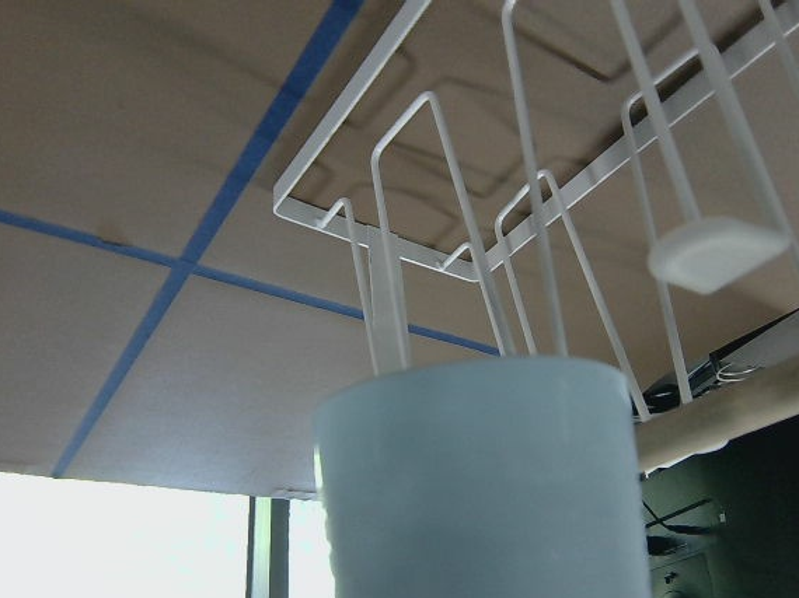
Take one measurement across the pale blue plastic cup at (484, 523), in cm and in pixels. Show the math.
Real size ~ 6.0 cm
Edge pixels: (328, 539), (641, 508)
Apparent size = sqrt((641 - 328)**2 + (539 - 508)**2) = 315 px
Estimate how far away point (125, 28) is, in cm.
24.1
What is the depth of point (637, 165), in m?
0.296
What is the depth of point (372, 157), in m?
0.290
